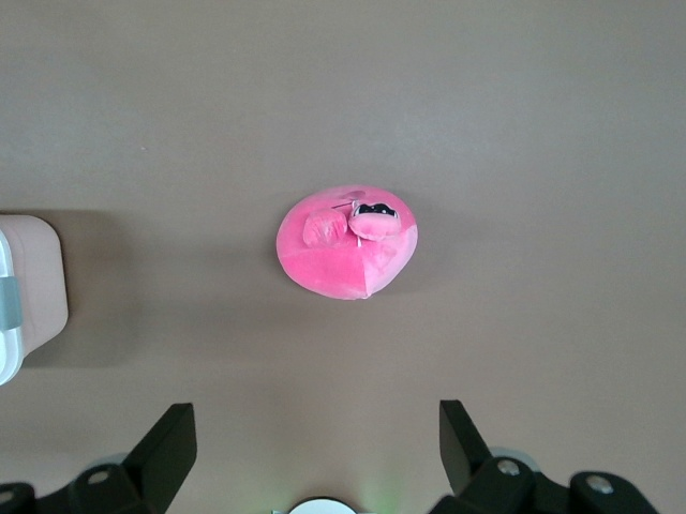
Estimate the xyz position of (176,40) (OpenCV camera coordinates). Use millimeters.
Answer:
(-240, -310, 583)

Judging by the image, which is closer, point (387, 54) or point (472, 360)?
point (387, 54)

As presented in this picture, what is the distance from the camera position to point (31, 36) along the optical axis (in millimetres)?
585

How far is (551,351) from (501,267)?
165 mm

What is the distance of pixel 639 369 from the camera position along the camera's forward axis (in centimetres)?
66.1

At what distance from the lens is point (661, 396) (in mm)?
668

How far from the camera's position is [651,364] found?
25.94 inches

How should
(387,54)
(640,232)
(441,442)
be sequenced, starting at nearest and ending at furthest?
(441,442)
(387,54)
(640,232)

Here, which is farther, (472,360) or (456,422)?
(472,360)

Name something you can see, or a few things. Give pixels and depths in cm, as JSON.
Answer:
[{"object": "box", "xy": [32, 285], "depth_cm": 54.6}, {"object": "toy", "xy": [348, 253], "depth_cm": 47.9}]

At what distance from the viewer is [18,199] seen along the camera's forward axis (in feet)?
2.057

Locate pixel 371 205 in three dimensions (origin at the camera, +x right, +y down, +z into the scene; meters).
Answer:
(0.029, -0.062, 0.476)

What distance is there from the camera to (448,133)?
0.600 m

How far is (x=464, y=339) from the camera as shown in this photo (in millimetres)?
657

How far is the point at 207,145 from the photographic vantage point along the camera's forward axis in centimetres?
60.9

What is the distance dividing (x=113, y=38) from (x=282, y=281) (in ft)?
1.389

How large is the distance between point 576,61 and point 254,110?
46.2 centimetres

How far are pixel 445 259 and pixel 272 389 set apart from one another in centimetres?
34.7
